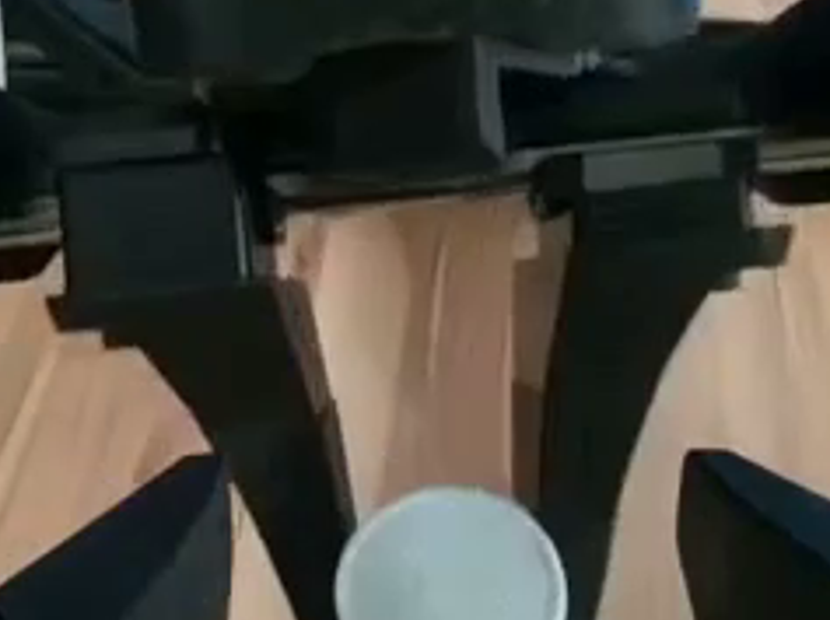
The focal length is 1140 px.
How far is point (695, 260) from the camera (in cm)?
15.4
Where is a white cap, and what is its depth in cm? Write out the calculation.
Location: (450, 576)
Opposite edges: (337, 604), (565, 604)
Size in pixels = 565 - 337 = 228 px
True size ≈ 2.6 cm
Depth = focal length × true size / size in pixels = 1140 × 2.6 / 228 = 13.0 cm
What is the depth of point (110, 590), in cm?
7.6
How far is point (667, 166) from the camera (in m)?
0.152
